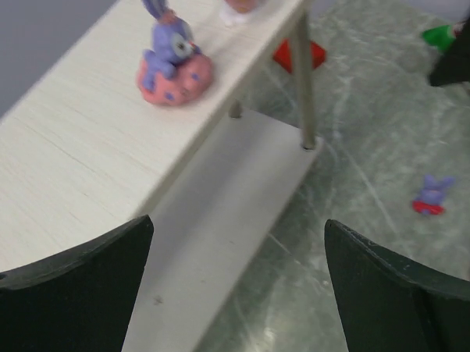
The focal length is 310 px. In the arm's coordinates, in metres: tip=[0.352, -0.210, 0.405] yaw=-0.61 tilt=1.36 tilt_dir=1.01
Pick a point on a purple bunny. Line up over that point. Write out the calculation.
Purple bunny: pixel (174, 47)
Going straight down, the gripper lands at: (300, 310)
Error right in the picture: about -0.046 m
Error up in the picture: about 0.128 m
Picture right, in the arm's axes = (cos(yaw), sin(yaw)) = (cos(-0.61), sin(-0.61)) = (0.820, -0.573)
Picture up, in the arm's axes = (-sin(yaw), cos(yaw)) = (0.573, 0.820)
Move = error right * picture right + error up * picture up = -0.046 * (0.820, -0.573) + 0.128 * (0.573, 0.820) = (0.036, 0.131) m
Target = tip + move = (0.352, -0.210) + (0.036, 0.131) = (0.388, -0.079) m
Distance to move = sqrt(0.036^2 + 0.131^2) = 0.136 m
Lined up before the move (within 0.02 m)? 0.136 >= 0.02, so no
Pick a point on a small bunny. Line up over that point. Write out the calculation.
Small bunny: pixel (427, 203)
Going straight down, the gripper lands at: (300, 310)
Error right in the picture: about 0.211 m
Error up in the picture: about 0.150 m
Picture right, in the arm's axes = (cos(yaw), sin(yaw)) = (cos(-0.61), sin(-0.61)) = (0.820, -0.573)
Picture up, in the arm's axes = (-sin(yaw), cos(yaw)) = (0.573, 0.820)
Move = error right * picture right + error up * picture up = 0.211 * (0.820, -0.573) + 0.150 * (0.573, 0.820) = (0.259, 0.002) m
Target = tip + move = (0.352, -0.210) + (0.259, 0.002) = (0.611, -0.208) m
Distance to move = sqrt(0.259^2 + 0.002^2) = 0.259 m
Lined up before the move (within 0.02 m)? 0.259 >= 0.02, so no
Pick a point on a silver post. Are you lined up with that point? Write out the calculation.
Silver post: pixel (299, 39)
Going straight down, the gripper lands at: (300, 310)
Error right in the picture: about 0.039 m
Error up in the picture: about 0.242 m
Picture right, in the arm's axes = (cos(yaw), sin(yaw)) = (cos(-0.61), sin(-0.61)) = (0.820, -0.573)
Picture up, in the arm's axes = (-sin(yaw), cos(yaw)) = (0.573, 0.820)
Move = error right * picture right + error up * picture up = 0.039 * (0.820, -0.573) + 0.242 * (0.573, 0.820) = (0.171, 0.176) m
Target = tip + move = (0.352, -0.210) + (0.171, 0.176) = (0.523, -0.034) m
Distance to move = sqrt(0.171^2 + 0.176^2) = 0.245 m
Lined up (within 0.02 m)? 0.245 >= 0.02, so no
